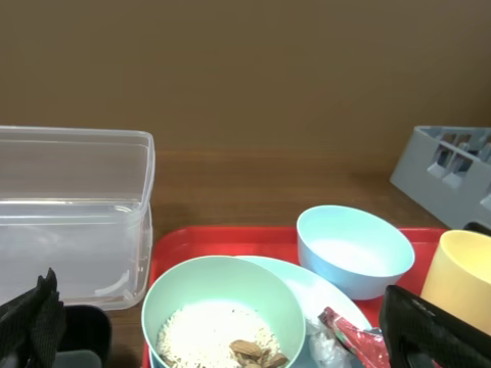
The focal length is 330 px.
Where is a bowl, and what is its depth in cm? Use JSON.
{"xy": [356, 250], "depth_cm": 39.6}
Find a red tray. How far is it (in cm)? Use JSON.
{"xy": [194, 241], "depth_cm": 38.4}
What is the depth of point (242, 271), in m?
0.297
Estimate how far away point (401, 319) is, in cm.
8.4
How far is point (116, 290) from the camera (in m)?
0.299
